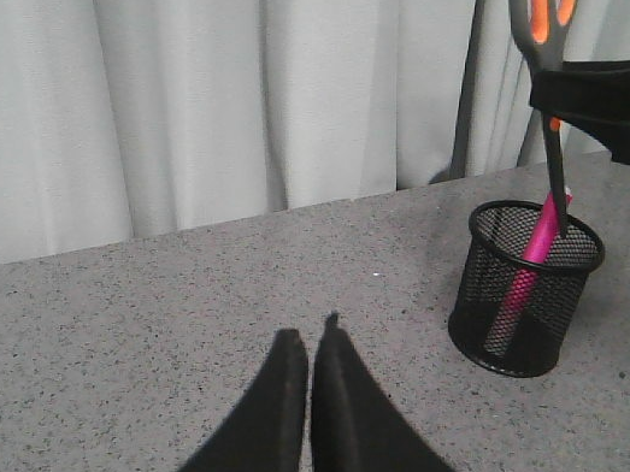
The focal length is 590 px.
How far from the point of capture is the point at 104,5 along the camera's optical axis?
1.427ft

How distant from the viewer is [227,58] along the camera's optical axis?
0.486 metres

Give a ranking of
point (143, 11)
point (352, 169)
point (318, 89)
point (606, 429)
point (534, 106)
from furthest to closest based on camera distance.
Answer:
point (352, 169), point (318, 89), point (143, 11), point (606, 429), point (534, 106)

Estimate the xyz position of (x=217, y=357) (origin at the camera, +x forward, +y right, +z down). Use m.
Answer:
(0.420, -0.068, 0.084)

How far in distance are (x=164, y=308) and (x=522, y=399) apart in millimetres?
263

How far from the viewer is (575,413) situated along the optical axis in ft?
1.312

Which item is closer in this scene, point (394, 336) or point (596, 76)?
point (596, 76)

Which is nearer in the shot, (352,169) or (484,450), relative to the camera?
(484,450)

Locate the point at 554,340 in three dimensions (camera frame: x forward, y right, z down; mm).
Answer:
(413, 163, 71)

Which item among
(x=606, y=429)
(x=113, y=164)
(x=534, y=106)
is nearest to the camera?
(x=534, y=106)

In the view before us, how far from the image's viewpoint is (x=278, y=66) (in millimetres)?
528

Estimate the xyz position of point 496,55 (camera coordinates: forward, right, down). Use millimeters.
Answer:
(622, 192, -190)

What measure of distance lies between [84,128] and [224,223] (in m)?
0.160

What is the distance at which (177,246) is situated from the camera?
0.525m

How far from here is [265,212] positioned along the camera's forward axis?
59.8 cm

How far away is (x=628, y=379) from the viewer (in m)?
0.429

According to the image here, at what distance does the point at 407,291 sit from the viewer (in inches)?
19.57

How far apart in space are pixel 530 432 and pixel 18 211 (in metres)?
0.409

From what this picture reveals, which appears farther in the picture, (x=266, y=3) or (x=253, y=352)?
(x=266, y=3)

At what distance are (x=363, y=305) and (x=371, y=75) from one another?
21.2 cm

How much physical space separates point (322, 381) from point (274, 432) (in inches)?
0.71

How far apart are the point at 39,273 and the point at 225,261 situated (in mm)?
147

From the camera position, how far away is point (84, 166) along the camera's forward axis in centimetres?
46.3
